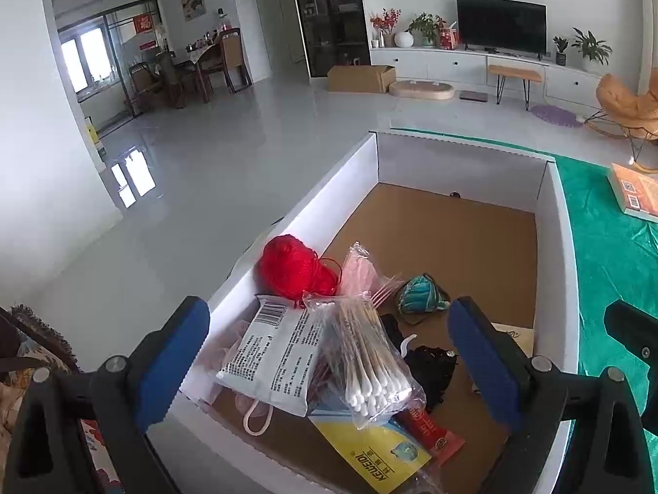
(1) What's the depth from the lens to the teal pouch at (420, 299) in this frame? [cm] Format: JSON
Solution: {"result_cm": 31.6}
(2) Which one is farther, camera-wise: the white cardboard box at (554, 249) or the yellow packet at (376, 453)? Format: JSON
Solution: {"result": "white cardboard box"}
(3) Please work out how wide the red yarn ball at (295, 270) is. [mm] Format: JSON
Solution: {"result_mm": 55}
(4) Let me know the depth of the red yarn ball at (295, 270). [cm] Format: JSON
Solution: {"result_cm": 29.0}
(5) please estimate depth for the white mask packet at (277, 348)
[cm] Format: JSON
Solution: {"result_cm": 25.0}
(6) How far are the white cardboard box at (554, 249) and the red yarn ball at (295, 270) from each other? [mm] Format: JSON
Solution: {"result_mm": 288}
